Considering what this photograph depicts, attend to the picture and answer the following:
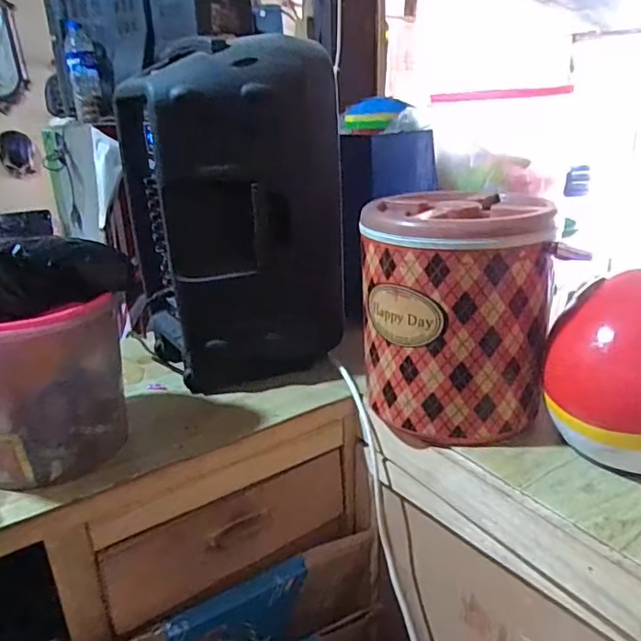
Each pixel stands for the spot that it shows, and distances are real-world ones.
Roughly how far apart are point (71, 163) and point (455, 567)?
1.42 meters

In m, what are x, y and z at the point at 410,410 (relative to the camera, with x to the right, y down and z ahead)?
(0.128, 0.128, 0.787)

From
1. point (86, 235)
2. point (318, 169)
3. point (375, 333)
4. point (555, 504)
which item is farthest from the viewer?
point (86, 235)

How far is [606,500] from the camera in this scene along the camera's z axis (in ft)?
2.18

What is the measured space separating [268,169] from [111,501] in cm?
54.0

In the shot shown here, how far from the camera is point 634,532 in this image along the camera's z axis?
0.61 meters

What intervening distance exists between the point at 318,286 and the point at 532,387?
0.39 metres

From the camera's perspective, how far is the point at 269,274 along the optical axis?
0.92 metres

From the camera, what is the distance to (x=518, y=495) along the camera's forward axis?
679 millimetres

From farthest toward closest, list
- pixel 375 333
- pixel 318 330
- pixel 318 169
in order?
pixel 318 330, pixel 318 169, pixel 375 333

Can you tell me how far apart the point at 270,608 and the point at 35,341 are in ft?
1.85

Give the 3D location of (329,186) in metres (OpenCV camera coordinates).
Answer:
(0.015, -0.224, 0.921)

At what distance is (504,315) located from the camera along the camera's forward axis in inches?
27.96

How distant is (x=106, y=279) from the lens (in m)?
0.78

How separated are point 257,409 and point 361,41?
109.2 centimetres

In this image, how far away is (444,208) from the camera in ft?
2.61

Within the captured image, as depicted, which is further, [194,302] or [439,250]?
[194,302]

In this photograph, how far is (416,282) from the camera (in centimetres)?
71.3

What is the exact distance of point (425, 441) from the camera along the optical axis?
79.5cm

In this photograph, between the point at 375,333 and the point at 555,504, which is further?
the point at 375,333

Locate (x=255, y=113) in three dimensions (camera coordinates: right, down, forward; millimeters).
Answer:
(-99, -317, 841)

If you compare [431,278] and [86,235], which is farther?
[86,235]

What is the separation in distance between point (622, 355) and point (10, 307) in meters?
0.76
